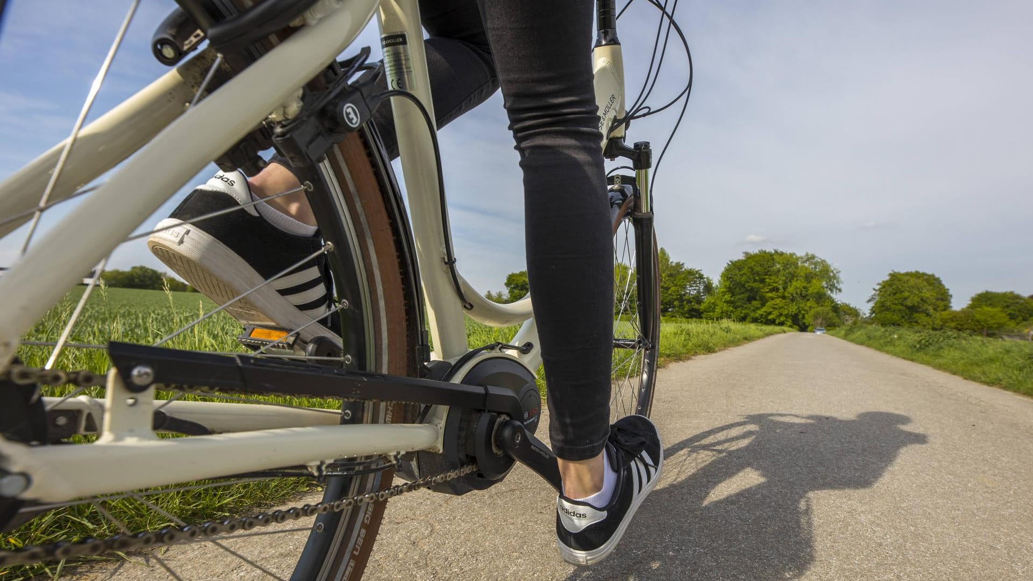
teleop here, will the adidas sneaker at column 246, row 260 fit between the pads at 20 cm open? Format: JSON
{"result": true}

How far is the black brake cable at column 440, row 191 from me, looking through this camera? Use cm. Format: JSON
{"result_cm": 81.4}

Report the point-to-point distance between the white sock at column 283, row 220 and the adidas sneaker at column 246, row 260. Use cm. Format: JSON
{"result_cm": 5.8}

If I drew a straight line from the black brake cable at column 440, row 191 to the white rubber shoe sole at column 227, row 278, how long would it be? Use cm. Format: JSON
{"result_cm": 27.8}

